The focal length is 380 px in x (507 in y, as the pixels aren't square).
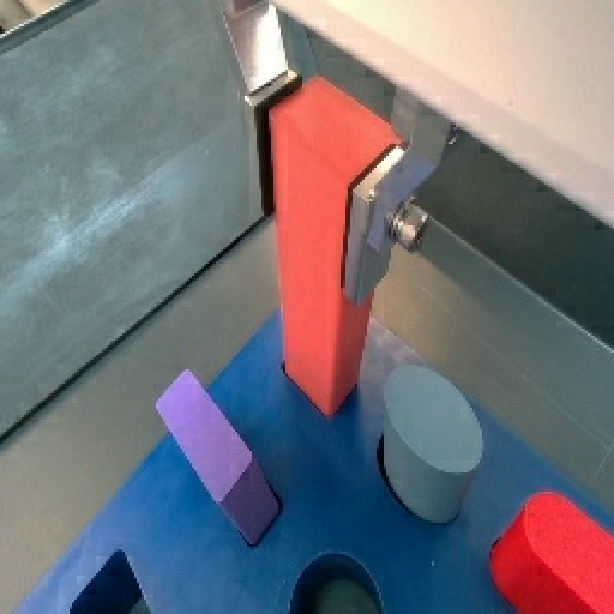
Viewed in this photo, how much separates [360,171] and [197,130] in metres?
0.290

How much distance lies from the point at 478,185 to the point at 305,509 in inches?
9.01

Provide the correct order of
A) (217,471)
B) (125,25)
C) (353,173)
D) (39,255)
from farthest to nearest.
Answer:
(125,25) → (39,255) → (217,471) → (353,173)

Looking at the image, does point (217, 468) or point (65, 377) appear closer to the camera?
point (217, 468)

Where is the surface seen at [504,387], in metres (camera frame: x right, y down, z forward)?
(0.141, 0.042, 0.255)

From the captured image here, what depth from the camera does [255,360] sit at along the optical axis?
9.42 inches

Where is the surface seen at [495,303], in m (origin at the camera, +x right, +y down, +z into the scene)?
(0.151, -0.002, 0.288)

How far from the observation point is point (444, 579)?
16.7 centimetres

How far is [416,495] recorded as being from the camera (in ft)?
0.537

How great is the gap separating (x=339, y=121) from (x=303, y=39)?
32.5cm

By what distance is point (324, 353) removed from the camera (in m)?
0.178

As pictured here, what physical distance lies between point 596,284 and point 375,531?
200 millimetres

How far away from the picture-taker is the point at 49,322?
0.315m

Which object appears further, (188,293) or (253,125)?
(188,293)

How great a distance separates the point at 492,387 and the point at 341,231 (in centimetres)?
18.6

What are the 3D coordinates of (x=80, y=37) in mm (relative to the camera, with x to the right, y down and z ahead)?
(-198, -183, 334)

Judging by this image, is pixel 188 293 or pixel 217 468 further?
pixel 188 293

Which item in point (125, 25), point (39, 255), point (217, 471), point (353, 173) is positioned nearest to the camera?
point (353, 173)

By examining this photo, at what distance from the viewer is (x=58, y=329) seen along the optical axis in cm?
31.8

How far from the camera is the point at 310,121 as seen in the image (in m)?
0.124

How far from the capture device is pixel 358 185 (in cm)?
11.6

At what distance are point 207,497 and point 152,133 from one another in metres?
0.263

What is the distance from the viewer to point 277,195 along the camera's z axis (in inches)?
5.74
